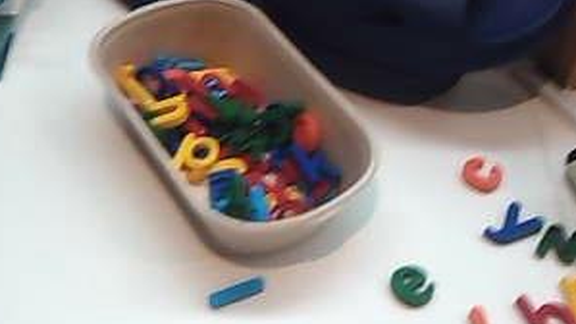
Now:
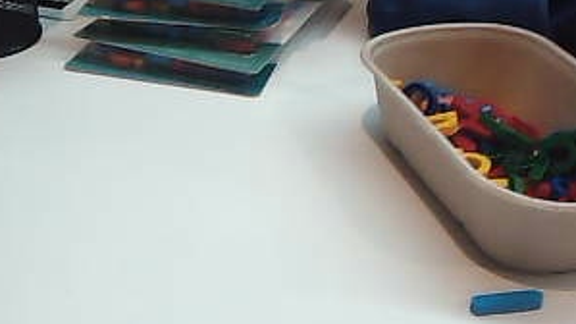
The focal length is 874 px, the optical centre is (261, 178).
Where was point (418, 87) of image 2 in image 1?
[148, 72]
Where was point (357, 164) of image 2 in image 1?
[104, 156]
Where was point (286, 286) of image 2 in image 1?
[54, 313]
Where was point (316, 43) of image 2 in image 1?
out of view
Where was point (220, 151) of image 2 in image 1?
out of view
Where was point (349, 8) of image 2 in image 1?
out of view
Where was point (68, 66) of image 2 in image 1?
out of view
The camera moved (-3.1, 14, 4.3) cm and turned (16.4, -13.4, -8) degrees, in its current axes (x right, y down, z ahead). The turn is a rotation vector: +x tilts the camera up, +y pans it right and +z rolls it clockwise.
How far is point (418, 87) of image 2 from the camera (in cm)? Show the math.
Match in image 1: (148, 72)
Lens distortion: small
Without the rotation = (148, 72) rotated by (-16.4, 13.4, 8) degrees = (352, 324)
Disparity in y = 324 − 87 = 237 px
Pixels from centre = 324 − 178 = 146 px
Depth = (focal length × move down − pixels from centre × move ahead) / disparity = (874 × 14 − 146 × 4.3) / 237 = (12236 − 627.8) / 237 = 11608.2 / 237 = 49.0 cm
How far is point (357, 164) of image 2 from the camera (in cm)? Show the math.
Match in image 1: (104, 156)
Lens distortion: small
Without the rotation = (104, 156) rotated by (-16.4, 13.4, 8) degrees = (296, 402)
Disparity in y = 402 − 164 = 238 px
Pixels from centre = 402 − 178 = 224 px
Depth = (focal length × move down − pixels from centre × move ahead) / disparity = (874 × 14 − 224 × 4.3) / 238 = (12236 − 963.2) / 238 = 11272.8 / 238 = 47.4 cm
